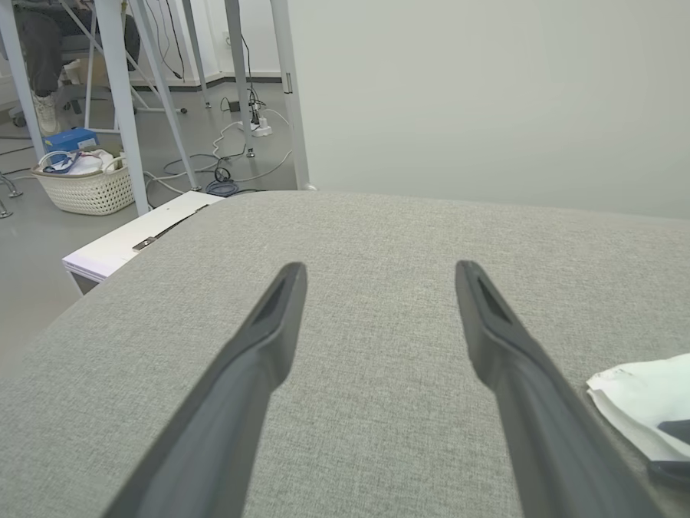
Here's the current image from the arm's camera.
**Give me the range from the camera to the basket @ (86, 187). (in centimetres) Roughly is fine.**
121

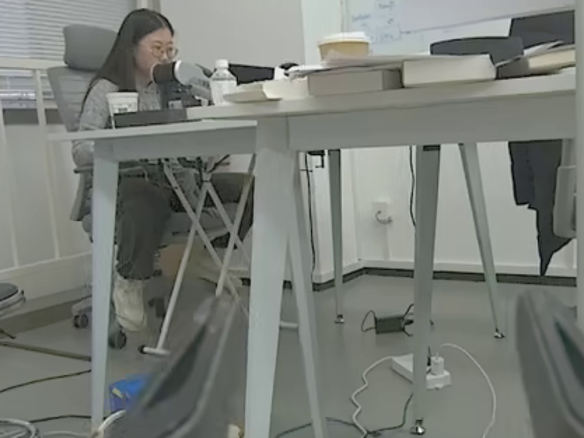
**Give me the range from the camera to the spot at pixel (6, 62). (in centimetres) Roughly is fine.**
278

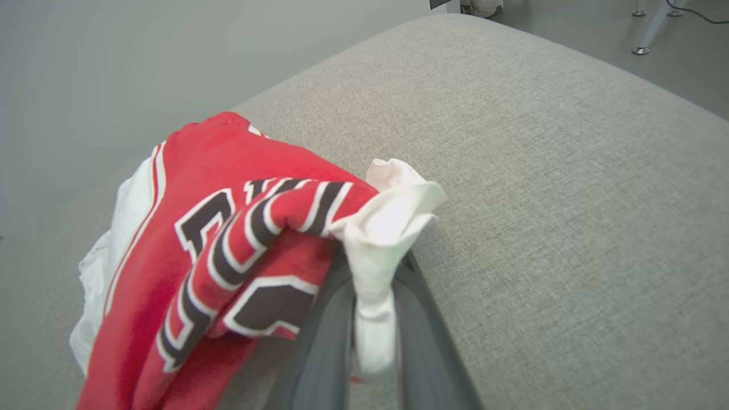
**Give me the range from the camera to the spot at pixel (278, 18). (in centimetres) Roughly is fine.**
51

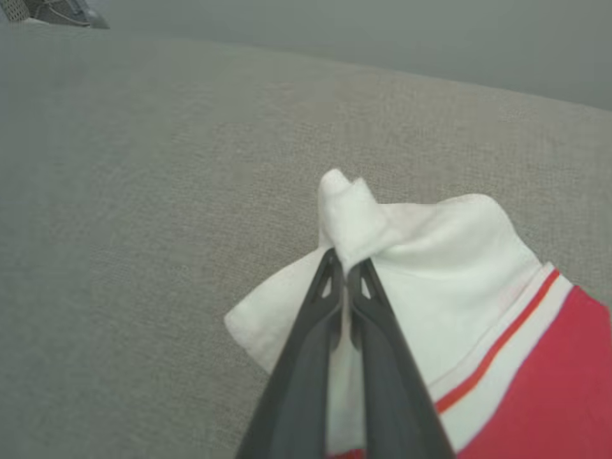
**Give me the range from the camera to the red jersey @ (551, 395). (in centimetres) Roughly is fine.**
15

